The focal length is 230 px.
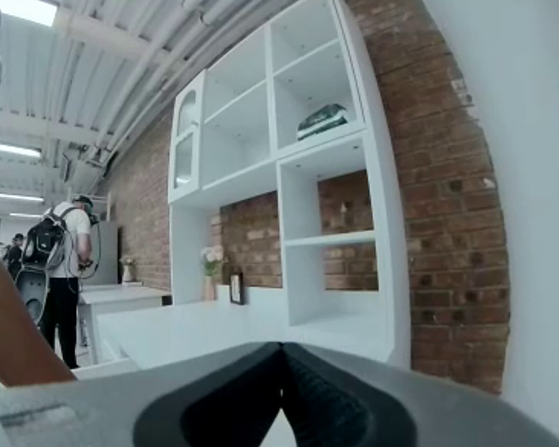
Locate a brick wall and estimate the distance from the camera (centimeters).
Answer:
(443, 217), 67.1 centimeters

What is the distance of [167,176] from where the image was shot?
1.98 meters

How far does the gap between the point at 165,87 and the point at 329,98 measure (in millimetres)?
1785

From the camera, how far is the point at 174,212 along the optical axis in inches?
45.91

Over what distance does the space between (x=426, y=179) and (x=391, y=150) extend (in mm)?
163

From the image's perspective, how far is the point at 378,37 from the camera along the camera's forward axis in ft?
2.74

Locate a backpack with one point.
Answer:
[45, 238]

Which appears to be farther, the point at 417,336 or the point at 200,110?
the point at 200,110

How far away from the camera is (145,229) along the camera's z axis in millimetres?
2193

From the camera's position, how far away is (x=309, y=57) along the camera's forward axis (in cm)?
66.4

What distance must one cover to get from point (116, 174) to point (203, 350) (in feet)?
12.18

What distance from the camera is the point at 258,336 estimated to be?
2.134ft

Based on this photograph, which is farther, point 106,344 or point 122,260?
point 122,260

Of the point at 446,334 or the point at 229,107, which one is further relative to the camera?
the point at 229,107

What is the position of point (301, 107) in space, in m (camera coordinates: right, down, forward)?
(0.088, -0.468, 0.869)

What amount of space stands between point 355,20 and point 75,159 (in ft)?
14.78

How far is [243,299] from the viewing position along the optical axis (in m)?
1.10

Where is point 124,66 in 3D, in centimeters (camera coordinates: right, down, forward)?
(-168.1, -170.0, 193.4)

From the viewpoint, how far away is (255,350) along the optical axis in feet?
0.33
